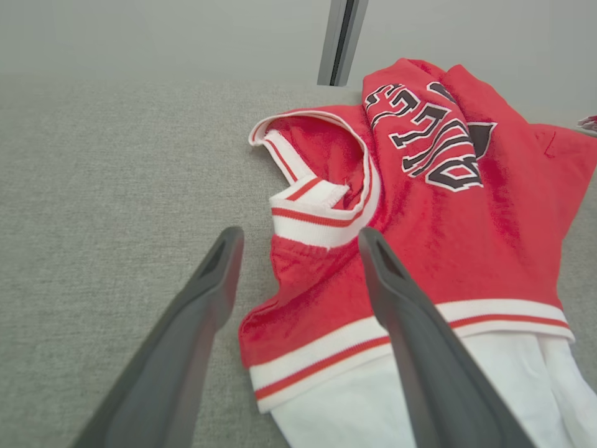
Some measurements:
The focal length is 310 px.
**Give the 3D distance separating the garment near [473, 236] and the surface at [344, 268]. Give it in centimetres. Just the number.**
7.7

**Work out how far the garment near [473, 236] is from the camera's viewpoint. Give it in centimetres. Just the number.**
16.6

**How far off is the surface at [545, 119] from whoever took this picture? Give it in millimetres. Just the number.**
351

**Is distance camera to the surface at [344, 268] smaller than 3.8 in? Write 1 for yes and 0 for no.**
0

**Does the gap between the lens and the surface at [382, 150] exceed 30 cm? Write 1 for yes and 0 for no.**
0

